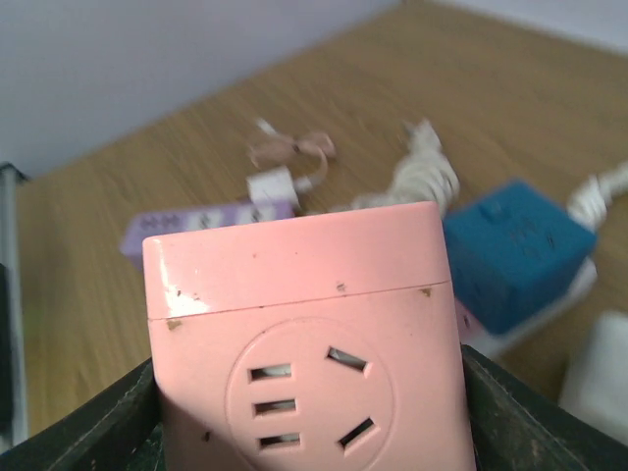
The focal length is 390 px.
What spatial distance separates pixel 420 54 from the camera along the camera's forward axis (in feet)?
1.752

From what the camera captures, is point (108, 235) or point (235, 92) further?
point (235, 92)

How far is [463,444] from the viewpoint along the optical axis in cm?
7.5

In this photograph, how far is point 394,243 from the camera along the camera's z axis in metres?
0.075

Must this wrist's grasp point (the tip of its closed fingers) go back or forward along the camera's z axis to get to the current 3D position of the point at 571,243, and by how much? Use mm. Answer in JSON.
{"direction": "forward", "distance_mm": 103}

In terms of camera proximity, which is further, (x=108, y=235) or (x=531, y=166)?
(x=108, y=235)

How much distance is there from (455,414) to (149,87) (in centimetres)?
63.4

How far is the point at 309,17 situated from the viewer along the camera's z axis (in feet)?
2.112

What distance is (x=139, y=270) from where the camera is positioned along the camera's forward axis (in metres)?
0.370

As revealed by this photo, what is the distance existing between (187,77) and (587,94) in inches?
21.18

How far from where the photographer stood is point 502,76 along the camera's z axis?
18.20 inches

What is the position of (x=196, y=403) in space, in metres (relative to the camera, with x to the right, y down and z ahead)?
(-0.023, 0.032, 0.073)

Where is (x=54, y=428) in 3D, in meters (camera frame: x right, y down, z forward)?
(-0.042, 0.031, 0.061)

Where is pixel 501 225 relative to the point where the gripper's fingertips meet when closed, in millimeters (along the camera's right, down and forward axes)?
(104, -40, 119)

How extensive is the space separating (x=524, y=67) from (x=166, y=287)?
20.93 inches

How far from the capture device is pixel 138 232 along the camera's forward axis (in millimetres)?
353

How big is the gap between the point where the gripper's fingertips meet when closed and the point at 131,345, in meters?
0.274

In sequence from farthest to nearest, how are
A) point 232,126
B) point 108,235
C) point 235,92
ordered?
1. point 235,92
2. point 232,126
3. point 108,235

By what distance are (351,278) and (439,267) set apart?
18 mm

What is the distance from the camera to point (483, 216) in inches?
8.72

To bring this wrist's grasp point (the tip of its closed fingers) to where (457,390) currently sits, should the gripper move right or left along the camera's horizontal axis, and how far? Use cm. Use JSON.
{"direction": "right", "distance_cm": 2.8}

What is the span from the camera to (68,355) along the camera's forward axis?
0.322m

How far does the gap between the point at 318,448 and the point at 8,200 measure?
59.3 cm

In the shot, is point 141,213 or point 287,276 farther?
point 141,213

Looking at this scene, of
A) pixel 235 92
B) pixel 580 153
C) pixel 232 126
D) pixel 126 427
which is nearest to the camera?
pixel 126 427

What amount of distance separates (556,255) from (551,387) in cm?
9.7

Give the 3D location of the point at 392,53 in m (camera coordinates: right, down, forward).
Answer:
(0.112, -0.265, 0.551)
